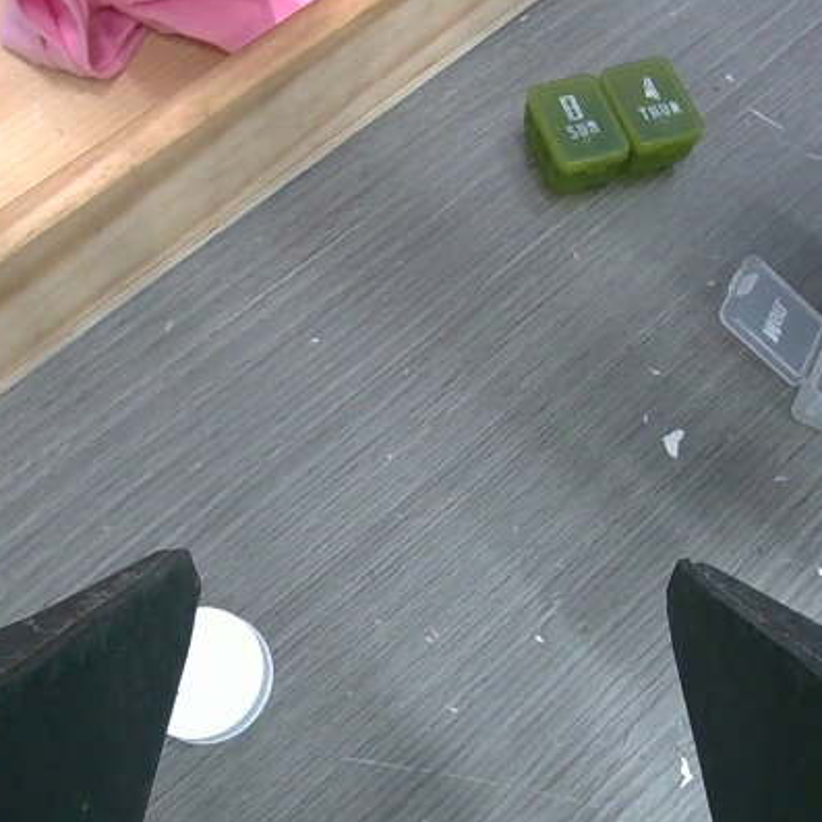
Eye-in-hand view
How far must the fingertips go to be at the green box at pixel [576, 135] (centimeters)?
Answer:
20.9 centimetres
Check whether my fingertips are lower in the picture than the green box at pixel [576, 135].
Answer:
yes
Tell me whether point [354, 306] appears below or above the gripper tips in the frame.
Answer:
above
